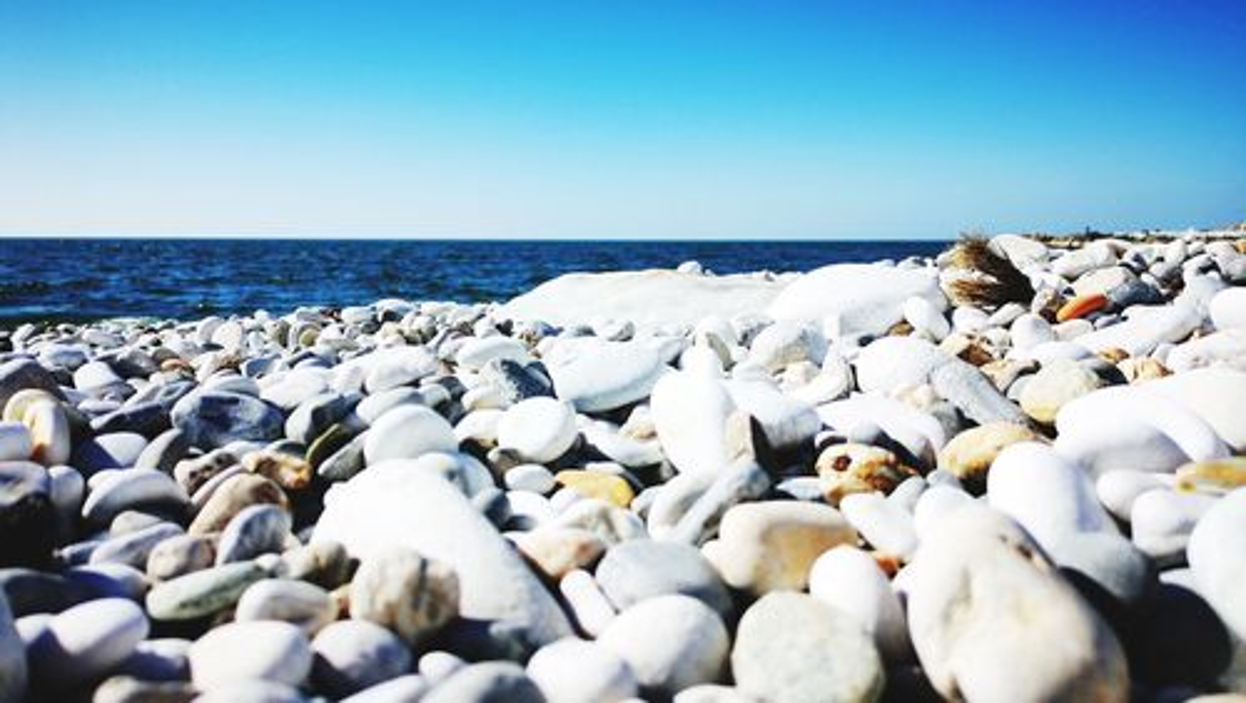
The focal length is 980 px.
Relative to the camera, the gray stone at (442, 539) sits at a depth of 0.572 m.
